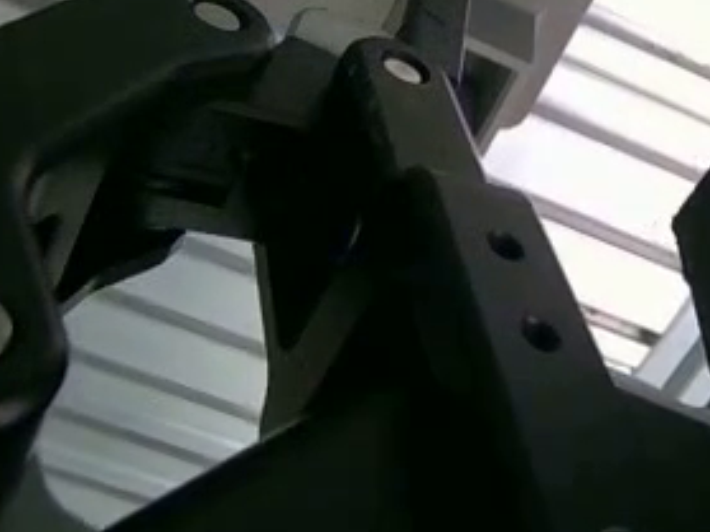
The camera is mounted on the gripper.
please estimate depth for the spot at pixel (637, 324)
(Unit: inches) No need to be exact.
16 inches
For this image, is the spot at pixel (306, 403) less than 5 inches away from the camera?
Yes
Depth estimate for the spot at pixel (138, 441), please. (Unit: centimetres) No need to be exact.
50 centimetres
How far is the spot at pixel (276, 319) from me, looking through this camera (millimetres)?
108 millimetres
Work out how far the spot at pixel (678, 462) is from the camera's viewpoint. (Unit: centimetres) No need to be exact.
8 centimetres
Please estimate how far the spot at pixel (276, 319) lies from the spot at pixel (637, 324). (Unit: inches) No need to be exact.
13 inches
